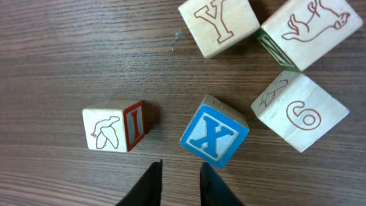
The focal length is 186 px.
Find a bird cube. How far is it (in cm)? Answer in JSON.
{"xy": [111, 130], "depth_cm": 11.9}
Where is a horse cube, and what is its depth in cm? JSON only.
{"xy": [306, 28], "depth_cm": 8.3}
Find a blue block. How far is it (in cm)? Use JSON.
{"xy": [220, 117], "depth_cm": 10.2}
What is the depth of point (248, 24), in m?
0.09
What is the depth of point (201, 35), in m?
0.09
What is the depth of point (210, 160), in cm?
11.0
